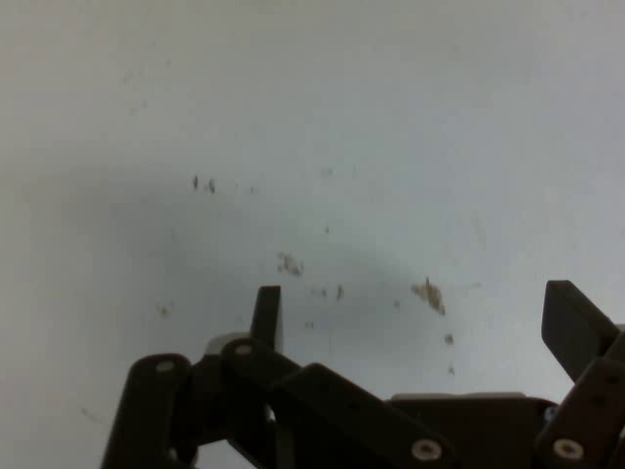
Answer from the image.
[INFO] lens-to-point at x=351, y=295 distance: 12 inches.
[INFO] range to the point at x=143, y=217: 13 inches.
[INFO] the point at x=269, y=33 camera distance: 13 inches.
[INFO] the point at x=459, y=377 observed depth: 12 inches.
[INFO] the point at x=99, y=205 z-depth: 13 inches.
[INFO] range to the point at x=547, y=378: 12 inches.
[INFO] the point at x=52, y=135 observed depth: 13 inches.
[INFO] the point at x=351, y=295–the point at x=269, y=33 distance: 6 inches.
